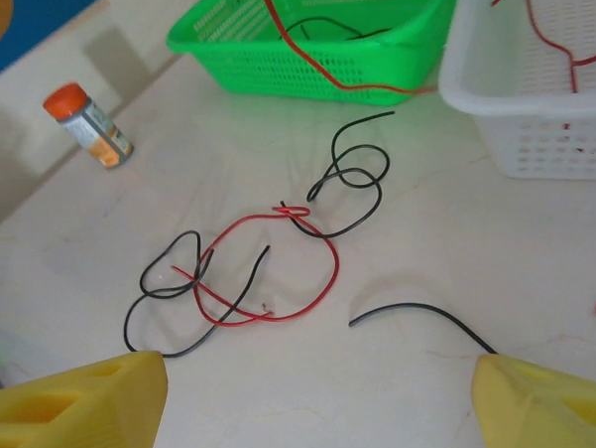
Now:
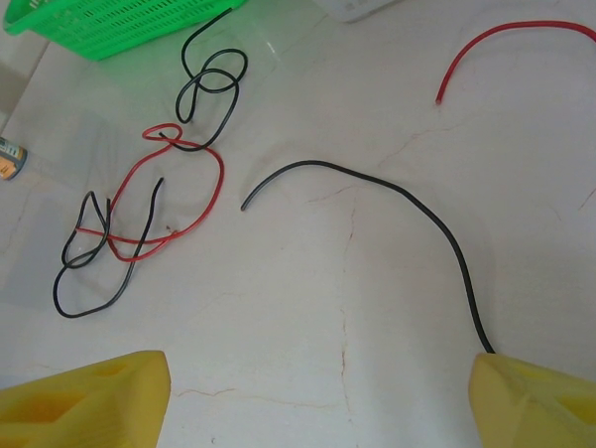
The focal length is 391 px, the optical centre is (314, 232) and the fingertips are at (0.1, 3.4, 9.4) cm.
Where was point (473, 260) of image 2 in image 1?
out of view
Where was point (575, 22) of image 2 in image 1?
out of view
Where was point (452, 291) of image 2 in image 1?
out of view
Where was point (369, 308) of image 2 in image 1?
out of view
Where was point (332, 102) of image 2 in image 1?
[475, 254]
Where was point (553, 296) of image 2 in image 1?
out of view
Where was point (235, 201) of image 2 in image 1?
[343, 311]
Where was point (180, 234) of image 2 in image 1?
[276, 320]
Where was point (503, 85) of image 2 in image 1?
out of view
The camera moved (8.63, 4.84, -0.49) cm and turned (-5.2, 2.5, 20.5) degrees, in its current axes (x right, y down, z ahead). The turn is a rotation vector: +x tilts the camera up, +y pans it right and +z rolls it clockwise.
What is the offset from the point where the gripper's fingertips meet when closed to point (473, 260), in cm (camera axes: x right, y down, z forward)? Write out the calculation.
Match in image 1: out of view, so can't triangulate
Estimated depth: about 20.5 cm
Right of the camera = (x - centre x) * depth / focal length = (473 - 314) * 20.5 / 391 = 8.3 cm
Down from the camera = (y - centre y) * depth / focal length = (260 - 232) * 20.5 / 391 = 1.5 cm
Offset = (right, down, depth) - fingertips = (8.3, 1.5, 20.5) - (0.1, 3.4, 9.4) = (8.2, -1.9, 11.1) cm
Would closing now pinch that exact spot? no
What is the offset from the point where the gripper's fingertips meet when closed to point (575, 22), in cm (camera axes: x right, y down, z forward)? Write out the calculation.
Match in image 1: out of view, so can't triangulate
Estimated depth: about 22.6 cm
Right of the camera: about 15.3 cm
Down from the camera: about -12.3 cm
Offset = (right, down, depth) - fingertips = (15.3, -12.3, 22.6) - (0.1, 3.4, 9.4) = (15.2, -15.7, 13.2) cm
Would closing now pinch that exact spot? no
